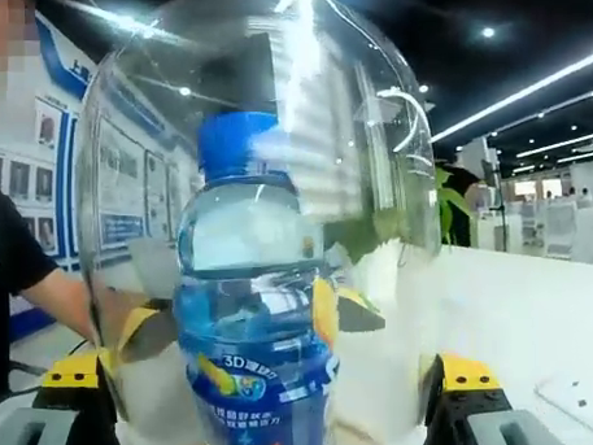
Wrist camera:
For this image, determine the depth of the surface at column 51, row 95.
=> About 1.19 m.
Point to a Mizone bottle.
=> column 254, row 345
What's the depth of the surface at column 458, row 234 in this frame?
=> About 3.17 m.
